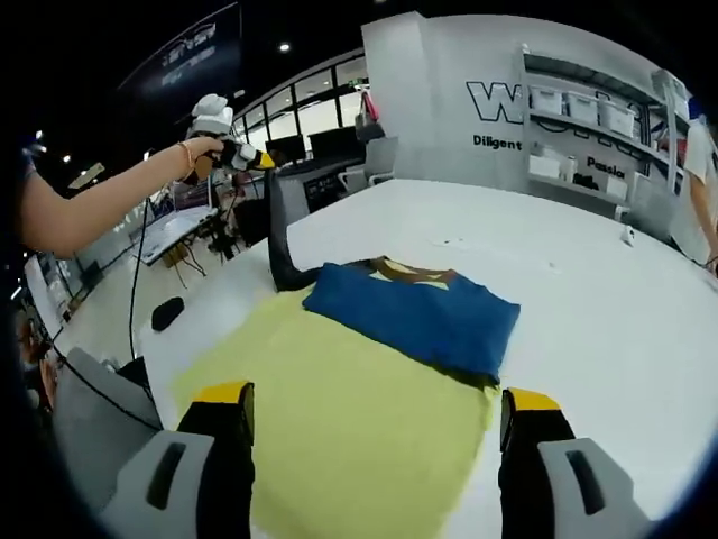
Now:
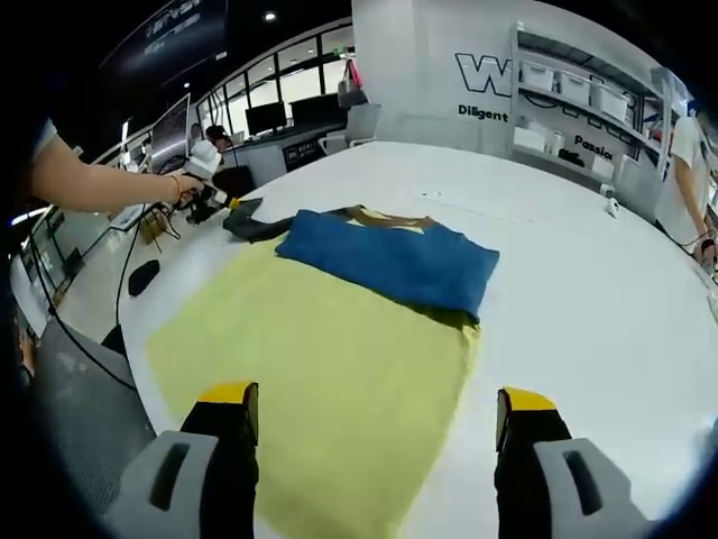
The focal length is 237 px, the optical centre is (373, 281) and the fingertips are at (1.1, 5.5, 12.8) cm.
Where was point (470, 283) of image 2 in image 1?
[492, 341]
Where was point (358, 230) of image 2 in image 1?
[383, 285]
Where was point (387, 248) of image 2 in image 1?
[412, 305]
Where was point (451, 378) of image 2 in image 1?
[470, 437]
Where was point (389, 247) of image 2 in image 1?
[414, 304]
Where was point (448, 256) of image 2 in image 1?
[471, 313]
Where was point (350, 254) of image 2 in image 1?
[376, 310]
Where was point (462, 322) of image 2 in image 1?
[484, 383]
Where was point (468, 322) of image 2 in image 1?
[489, 383]
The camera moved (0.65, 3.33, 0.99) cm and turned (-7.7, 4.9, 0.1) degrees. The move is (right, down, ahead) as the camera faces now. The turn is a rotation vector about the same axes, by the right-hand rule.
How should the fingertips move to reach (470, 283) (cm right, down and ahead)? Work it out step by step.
Same point in image 1: (492, 341)
Lens distortion: too large to triangulate
Depth ≈ 24.2 cm
Right of the camera ≈ 10.5 cm
Down from the camera ≈ 0.2 cm
Offset = (right, down, depth) - fingertips = (10.5, 0.2, 24.2) - (1.1, 5.5, 12.8) = (9.4, -5.3, 11.4) cm
Between the fingers? no
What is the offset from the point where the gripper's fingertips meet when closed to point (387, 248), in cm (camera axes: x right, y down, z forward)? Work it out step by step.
Same point in image 1: (412, 305)
Lens distortion: small
Without the rotation = (412, 305) rotated by (7.7, -4.9, -0.1) degrees = (391, 273)
Shift in y = 273 - 248 = 25 px
Pixels from centre = 273 - 281 = -8 px
Depth = (focal length × move down - pixels from centre × move ahead) / shift = (237 × 3.33 - (-8) × 0.99) / 25 = (789.21 - (-7.92)) / 25 = 797.13 / 25 = 31.9 cm
Right of the camera = (x - centre x) × depth / focal length = (387 - 373) × 31.9 / 237 = 1.9 cm
Down from the camera = (y - centre y) × depth / focal length = (248 - 281) × 31.9 / 237 = -4.4 cm
Offset = (right, down, depth) - fingertips = (1.9, -4.4, 31.9) - (1.1, 5.5, 12.8) = (0.8, -9.9, 19.1) cm
Between the fingers? no
